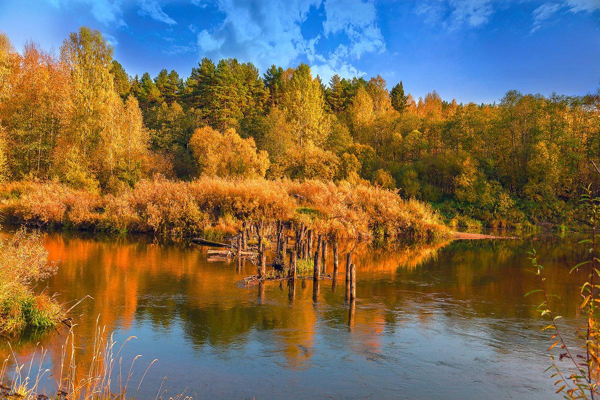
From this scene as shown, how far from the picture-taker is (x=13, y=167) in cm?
4072

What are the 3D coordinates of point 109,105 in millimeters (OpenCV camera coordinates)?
(-20334, -10074, 42625)

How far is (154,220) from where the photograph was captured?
30.0 meters

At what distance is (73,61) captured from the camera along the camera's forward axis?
43938mm

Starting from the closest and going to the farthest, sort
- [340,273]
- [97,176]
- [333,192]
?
[340,273], [333,192], [97,176]

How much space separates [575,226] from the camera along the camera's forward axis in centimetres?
4019

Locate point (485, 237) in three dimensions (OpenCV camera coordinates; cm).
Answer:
(1600, 322, 3444)

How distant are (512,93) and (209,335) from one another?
47.5 metres

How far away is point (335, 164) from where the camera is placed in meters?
46.2

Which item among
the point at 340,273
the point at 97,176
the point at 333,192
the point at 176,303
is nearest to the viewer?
the point at 176,303

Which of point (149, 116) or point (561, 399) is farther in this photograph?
point (149, 116)

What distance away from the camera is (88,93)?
141 feet

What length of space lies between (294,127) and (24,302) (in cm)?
4600

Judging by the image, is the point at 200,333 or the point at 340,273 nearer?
the point at 200,333

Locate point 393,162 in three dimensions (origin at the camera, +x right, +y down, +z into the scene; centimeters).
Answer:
(1166, -463, 4959)

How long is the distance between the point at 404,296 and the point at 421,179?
33907mm

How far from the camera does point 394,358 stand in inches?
387

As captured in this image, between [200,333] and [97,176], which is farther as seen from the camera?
[97,176]

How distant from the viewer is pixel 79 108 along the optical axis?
4219cm

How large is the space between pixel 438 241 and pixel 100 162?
112ft

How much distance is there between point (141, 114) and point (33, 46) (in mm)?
13213

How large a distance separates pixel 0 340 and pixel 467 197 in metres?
41.8

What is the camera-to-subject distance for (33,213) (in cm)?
3156
